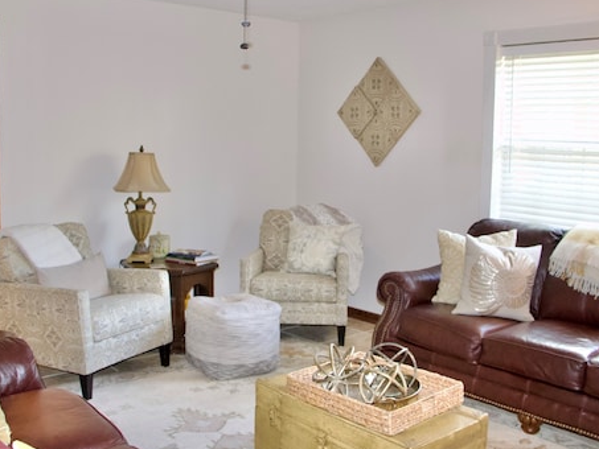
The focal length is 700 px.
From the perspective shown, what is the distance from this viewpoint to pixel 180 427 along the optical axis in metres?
3.47

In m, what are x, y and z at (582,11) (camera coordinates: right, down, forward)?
(1.72, -1.30, 4.19)

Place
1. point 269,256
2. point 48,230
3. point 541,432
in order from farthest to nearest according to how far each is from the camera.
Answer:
point 269,256
point 48,230
point 541,432

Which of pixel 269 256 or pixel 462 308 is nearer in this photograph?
pixel 462 308

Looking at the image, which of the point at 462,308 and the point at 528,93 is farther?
the point at 528,93

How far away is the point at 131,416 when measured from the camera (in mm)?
3595

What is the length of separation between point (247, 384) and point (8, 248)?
5.14 feet

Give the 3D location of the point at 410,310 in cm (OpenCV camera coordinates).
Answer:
(63, 49, 396)

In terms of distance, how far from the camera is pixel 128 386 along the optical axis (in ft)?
13.2

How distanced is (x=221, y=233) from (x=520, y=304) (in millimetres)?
2684

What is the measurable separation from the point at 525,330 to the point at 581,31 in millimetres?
1918

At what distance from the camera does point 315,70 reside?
589 cm

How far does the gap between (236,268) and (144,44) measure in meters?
1.93

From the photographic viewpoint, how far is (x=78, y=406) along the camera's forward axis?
2568 millimetres

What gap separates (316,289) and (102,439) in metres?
2.51

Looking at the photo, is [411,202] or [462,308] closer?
[462,308]

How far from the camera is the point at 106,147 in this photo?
4.97m

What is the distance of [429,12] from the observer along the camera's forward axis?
4.98 meters

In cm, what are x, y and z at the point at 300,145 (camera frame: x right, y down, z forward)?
(1, -69, 610)

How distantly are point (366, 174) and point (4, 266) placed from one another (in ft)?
9.08

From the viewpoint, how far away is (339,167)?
5.77 meters

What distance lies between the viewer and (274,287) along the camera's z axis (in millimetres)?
4766

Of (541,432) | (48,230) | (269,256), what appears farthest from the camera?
(269,256)
